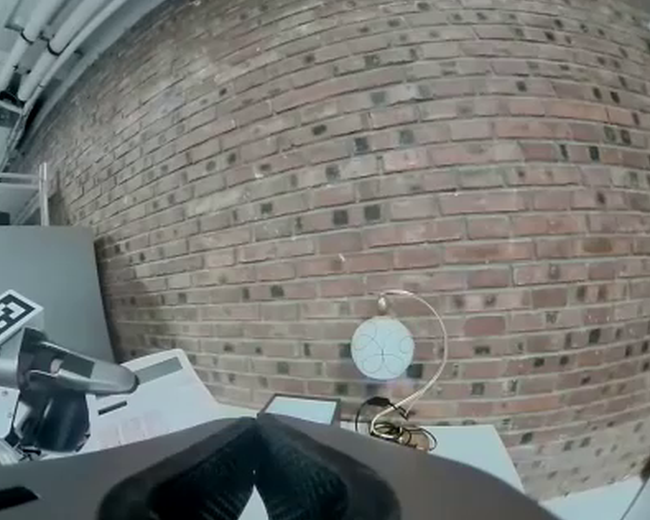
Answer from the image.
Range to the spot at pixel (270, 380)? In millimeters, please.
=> 712 mm, roughly.
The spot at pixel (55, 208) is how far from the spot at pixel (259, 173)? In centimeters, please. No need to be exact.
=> About 142 cm, straight-line.
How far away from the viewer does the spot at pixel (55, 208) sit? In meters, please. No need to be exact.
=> Its depth is about 0.94 m.
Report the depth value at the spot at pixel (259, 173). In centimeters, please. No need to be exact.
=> The depth is 69 cm.
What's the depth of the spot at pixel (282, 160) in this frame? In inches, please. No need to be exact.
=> Around 27 in.
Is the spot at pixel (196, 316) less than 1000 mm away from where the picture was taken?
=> Yes
